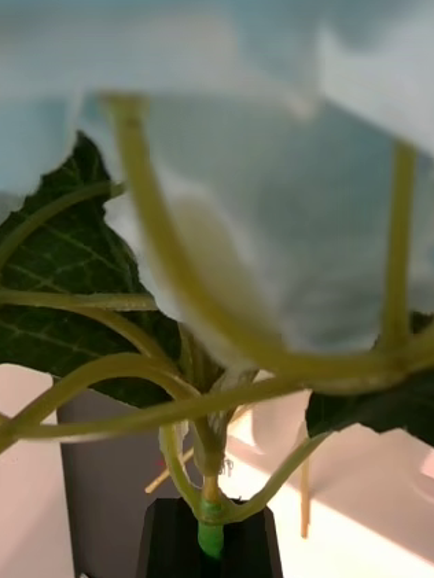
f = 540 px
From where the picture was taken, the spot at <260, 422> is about 251 mm away.
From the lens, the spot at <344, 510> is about 218 mm away.
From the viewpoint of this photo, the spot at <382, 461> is 236 mm away.
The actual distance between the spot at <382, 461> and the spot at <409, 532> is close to 33 mm.
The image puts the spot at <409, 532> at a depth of 207 mm.
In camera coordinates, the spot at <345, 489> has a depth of 225 mm.
